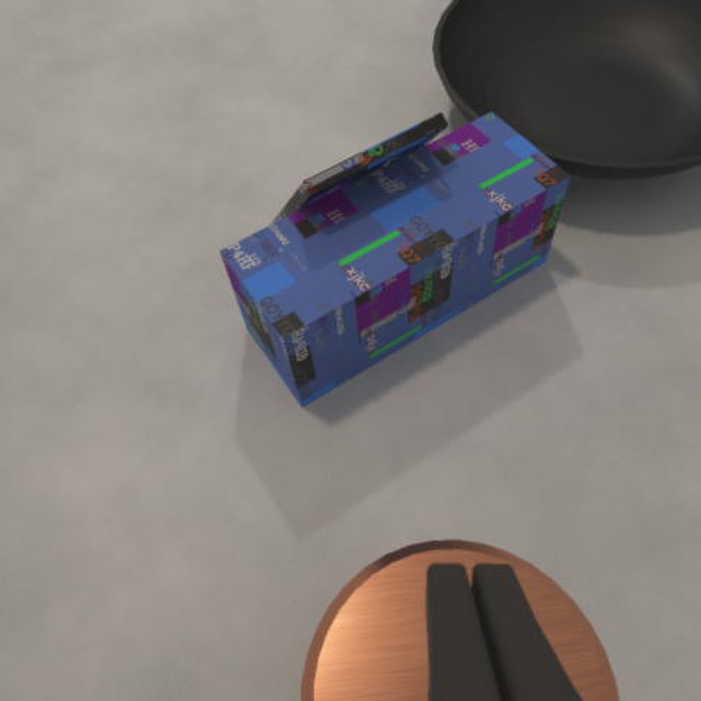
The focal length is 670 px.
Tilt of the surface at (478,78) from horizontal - 35 deg
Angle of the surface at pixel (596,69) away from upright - 90 deg
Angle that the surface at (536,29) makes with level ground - 35 deg
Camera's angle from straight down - 32 deg
